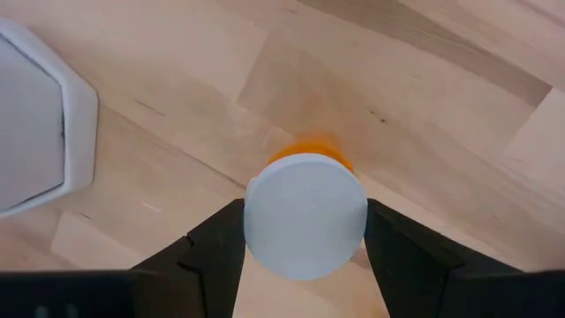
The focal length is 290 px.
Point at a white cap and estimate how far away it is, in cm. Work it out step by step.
Location: (305, 213)
Opposite edges: (305, 154), (305, 278)
Size in pixels = 278 − 154 = 124 px
Actual size ≈ 4.6 cm
Distance from the camera = focal length × actual size / size in pixels = 290 × 4.6 / 124 = 10.8 cm
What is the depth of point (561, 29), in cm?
14.8
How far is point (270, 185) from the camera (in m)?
0.10
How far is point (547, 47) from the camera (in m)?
0.15
